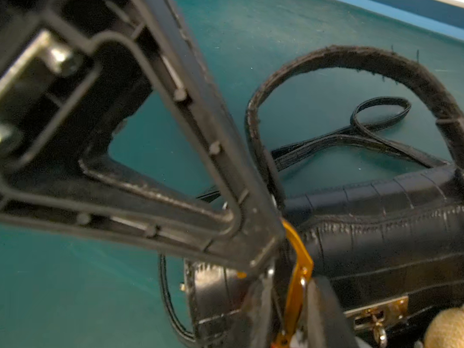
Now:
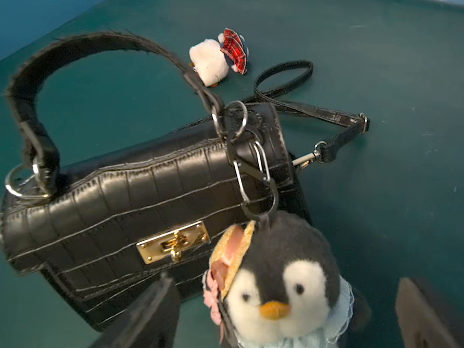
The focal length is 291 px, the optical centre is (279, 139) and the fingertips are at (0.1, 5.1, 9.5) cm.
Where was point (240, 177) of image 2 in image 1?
out of view
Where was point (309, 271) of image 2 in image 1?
out of view
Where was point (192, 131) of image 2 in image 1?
[418, 184]
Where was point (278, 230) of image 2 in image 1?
out of view
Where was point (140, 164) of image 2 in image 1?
[368, 219]
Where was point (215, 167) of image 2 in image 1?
[456, 236]
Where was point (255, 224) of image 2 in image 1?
out of view
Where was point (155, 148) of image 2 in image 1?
[383, 201]
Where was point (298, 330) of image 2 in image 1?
out of view
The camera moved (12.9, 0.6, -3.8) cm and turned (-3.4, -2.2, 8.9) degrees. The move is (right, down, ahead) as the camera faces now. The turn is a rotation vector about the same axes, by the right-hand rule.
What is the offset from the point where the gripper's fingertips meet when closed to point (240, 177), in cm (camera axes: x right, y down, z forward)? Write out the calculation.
In image 1: out of view, so can't triangulate
Estimated depth ≈ 17.4 cm
Right of the camera ≈ -2.3 cm
Down from the camera ≈ 2.1 cm
Offset = (right, down, depth) - fingertips = (-2.3, 2.1, 17.4) - (0.1, 5.1, 9.5) = (-2.4, -3.0, 7.9) cm
Between the fingers? no
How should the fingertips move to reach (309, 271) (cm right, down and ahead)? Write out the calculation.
In image 1: out of view, so can't triangulate
Estimated depth ≈ 14.6 cm
Right of the camera ≈ 1.5 cm
Down from the camera ≈ 6.2 cm
Offset = (right, down, depth) - fingertips = (1.5, 6.2, 14.6) - (0.1, 5.1, 9.5) = (1.4, 1.1, 5.1) cm
Between the fingers? no
